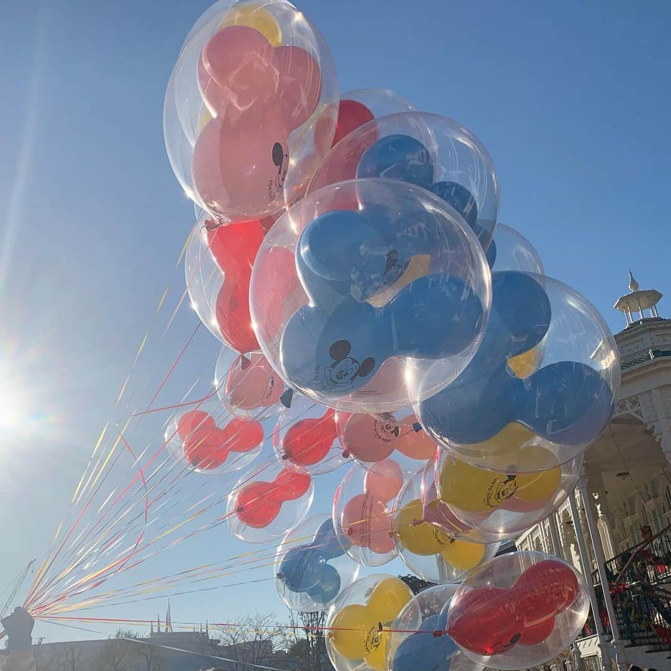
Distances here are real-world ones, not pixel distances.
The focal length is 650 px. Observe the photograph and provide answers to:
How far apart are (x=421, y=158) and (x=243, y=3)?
4.44ft

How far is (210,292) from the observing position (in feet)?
14.6

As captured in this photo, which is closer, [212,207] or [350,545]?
[212,207]

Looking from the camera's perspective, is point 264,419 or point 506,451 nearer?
point 506,451

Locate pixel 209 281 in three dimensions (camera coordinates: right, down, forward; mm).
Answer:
(-866, -373, 4453)

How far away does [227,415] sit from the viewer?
17.8 feet

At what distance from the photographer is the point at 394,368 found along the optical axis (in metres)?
3.26

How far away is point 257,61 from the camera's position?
346cm

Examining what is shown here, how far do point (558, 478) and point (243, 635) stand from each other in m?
34.9

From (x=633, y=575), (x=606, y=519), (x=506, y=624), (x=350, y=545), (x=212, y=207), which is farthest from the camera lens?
(x=606, y=519)

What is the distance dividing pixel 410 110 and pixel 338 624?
4.58 meters

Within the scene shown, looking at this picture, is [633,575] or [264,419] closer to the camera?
[264,419]

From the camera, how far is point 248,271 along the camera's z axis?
421 centimetres

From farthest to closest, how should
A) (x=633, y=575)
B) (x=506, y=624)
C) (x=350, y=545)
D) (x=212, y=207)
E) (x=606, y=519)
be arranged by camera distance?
(x=606, y=519) → (x=633, y=575) → (x=350, y=545) → (x=506, y=624) → (x=212, y=207)

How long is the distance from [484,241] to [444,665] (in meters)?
3.58

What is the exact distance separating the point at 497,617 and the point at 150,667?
40.6m

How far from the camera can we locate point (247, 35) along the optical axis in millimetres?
3443

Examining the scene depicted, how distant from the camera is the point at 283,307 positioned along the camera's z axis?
308 centimetres

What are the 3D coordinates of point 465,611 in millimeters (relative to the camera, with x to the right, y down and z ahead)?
(998, 2112, 4980)

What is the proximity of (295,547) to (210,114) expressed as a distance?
421 centimetres

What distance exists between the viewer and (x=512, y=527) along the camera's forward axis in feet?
14.1

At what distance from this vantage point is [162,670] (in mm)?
42812

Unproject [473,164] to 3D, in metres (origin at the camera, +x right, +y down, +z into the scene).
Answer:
(0.80, -0.99, 3.76)
